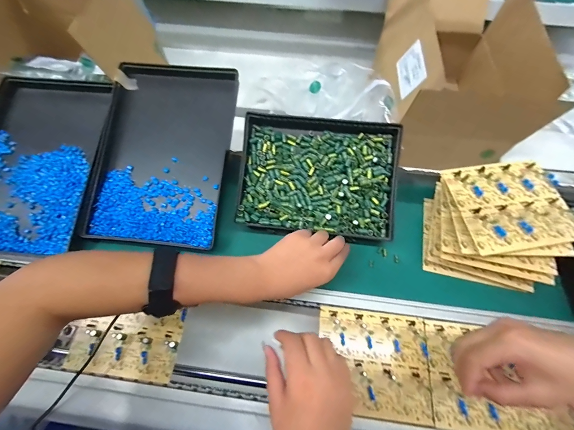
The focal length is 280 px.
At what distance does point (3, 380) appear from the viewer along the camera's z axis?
21.1 cm

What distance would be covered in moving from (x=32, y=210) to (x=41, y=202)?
0.018 meters

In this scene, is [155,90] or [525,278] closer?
[525,278]

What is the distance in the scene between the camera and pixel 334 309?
1.247 ft

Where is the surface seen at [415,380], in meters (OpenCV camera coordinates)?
(0.159, 0.205, 0.342)

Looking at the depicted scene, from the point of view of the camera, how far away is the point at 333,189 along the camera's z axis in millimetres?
410

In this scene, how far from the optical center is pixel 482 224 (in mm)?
339

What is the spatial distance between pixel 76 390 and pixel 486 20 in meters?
1.017

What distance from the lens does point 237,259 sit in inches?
12.12

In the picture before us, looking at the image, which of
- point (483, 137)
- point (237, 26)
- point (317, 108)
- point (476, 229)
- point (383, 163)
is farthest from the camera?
point (237, 26)

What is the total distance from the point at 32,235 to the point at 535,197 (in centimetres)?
69.7

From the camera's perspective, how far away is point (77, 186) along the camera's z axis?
418mm

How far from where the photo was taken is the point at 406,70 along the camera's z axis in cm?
51.6

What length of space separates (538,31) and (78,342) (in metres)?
0.855

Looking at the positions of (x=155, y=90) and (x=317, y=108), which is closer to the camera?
(x=155, y=90)

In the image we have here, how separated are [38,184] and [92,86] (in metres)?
0.184

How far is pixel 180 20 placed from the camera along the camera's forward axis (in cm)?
79.4

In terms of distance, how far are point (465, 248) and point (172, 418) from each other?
39.9cm

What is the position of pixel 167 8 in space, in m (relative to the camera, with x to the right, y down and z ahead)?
(-0.326, -0.564, 0.751)

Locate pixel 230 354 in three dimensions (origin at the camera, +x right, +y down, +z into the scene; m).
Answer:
(-0.094, 0.233, 0.459)

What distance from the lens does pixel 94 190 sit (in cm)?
41.0

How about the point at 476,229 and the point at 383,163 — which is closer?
the point at 476,229

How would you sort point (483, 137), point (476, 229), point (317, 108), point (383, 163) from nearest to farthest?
point (476, 229)
point (383, 163)
point (483, 137)
point (317, 108)
